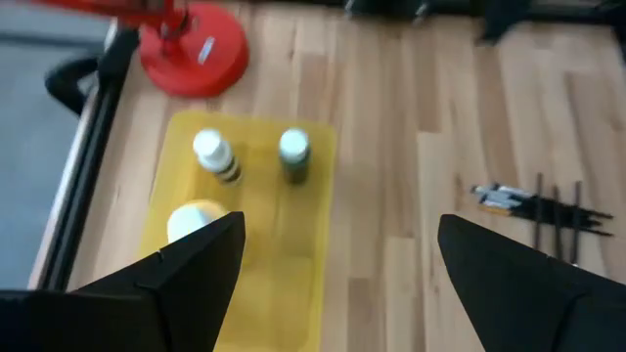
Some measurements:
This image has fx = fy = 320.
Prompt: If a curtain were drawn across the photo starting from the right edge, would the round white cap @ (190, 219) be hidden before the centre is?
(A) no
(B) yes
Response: (A)

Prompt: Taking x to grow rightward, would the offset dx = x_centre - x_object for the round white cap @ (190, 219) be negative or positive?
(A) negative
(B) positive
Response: (B)

